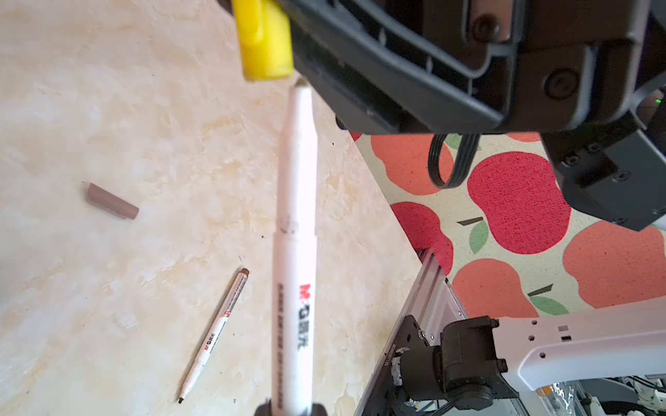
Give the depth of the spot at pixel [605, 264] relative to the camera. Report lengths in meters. 0.651 m.
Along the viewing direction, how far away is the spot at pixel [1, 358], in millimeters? 186 mm.
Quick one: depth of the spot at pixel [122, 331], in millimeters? 245 mm.
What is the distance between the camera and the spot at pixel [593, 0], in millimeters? 92 mm.
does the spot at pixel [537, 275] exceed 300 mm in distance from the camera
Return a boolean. True
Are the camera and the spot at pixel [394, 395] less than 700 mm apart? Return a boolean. True
